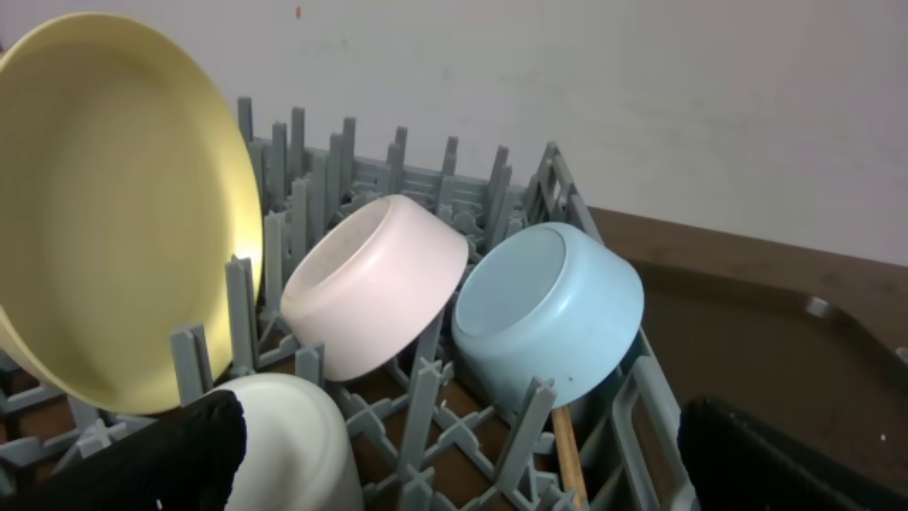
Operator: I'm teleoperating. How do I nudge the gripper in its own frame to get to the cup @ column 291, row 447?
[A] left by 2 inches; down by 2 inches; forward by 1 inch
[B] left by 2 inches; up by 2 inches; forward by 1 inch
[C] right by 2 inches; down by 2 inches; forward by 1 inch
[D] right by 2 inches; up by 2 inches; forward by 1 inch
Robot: A
